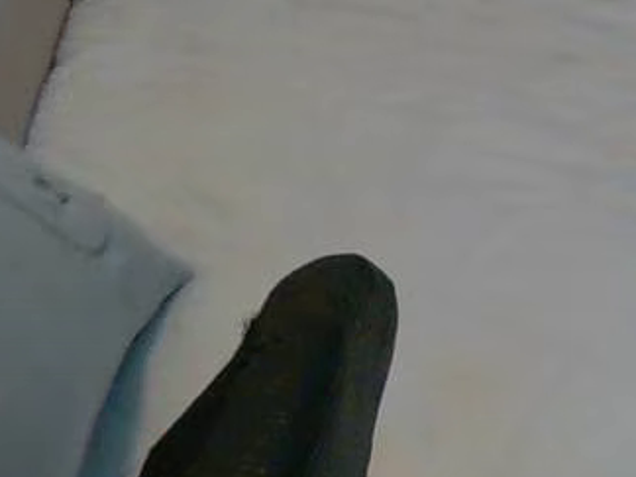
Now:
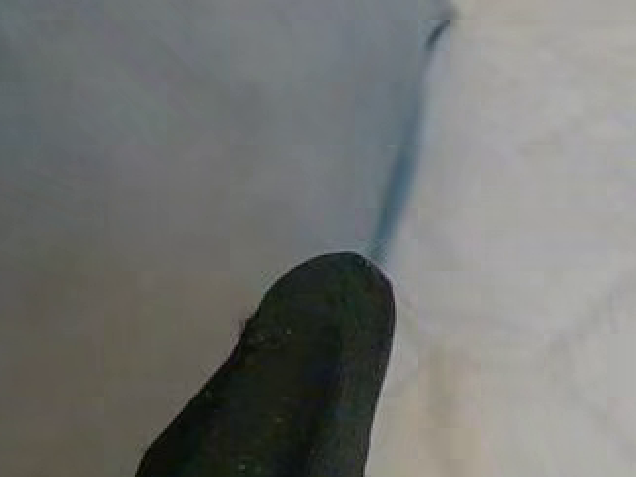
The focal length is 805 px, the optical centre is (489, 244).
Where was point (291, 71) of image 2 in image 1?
out of view
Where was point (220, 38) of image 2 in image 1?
out of view
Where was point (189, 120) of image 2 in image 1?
out of view
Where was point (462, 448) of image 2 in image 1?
out of view
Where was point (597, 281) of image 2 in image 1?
out of view
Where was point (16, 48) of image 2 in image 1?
out of view
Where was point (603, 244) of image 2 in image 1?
out of view
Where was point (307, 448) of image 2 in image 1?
on the gripper
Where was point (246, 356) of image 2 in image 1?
on the gripper
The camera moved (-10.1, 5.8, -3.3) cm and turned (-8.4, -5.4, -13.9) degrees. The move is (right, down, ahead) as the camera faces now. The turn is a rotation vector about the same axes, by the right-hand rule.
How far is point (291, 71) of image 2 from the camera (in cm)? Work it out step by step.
In image 1: out of view, so can't triangulate
Depth by eye ≈ 24.0 cm
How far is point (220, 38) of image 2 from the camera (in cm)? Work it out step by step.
In image 1: out of view, so can't triangulate
Depth by eye ≈ 21.2 cm
